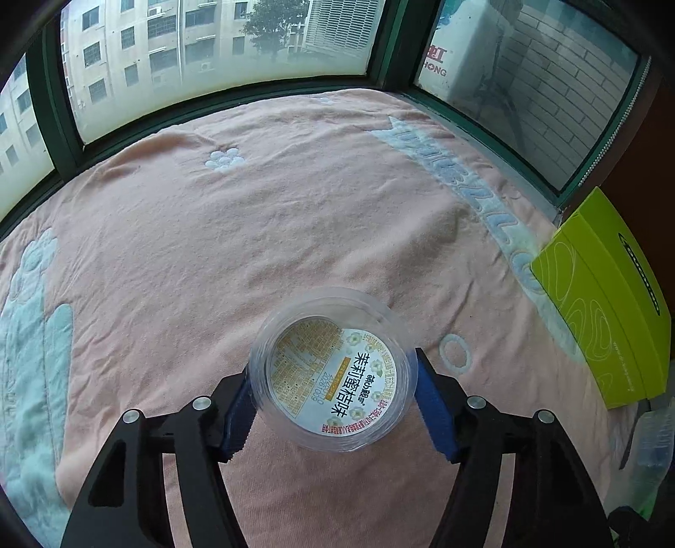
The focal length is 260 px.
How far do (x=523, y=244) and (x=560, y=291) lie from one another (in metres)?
0.07

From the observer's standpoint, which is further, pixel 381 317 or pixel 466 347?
pixel 466 347

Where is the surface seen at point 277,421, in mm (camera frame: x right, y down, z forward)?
(-23, 53, 91)

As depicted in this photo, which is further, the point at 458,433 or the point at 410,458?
the point at 410,458

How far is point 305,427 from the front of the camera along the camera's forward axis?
0.292ft

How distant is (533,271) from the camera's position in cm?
20.9

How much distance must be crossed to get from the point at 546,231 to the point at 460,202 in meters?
0.15

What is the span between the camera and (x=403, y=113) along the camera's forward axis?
349 mm

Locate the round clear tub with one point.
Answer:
(333,374)

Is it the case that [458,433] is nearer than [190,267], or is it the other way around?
[458,433]

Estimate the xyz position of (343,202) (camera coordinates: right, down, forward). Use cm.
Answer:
(0.5, -7.1, 20.9)

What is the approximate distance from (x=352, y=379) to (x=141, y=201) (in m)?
0.24

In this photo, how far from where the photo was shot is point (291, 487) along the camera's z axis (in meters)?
0.10

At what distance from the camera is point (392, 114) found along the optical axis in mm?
343

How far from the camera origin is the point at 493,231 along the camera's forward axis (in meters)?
0.23

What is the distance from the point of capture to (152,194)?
0.19 m

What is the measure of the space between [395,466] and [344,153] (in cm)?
27.9

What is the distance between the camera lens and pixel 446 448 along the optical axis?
64 millimetres
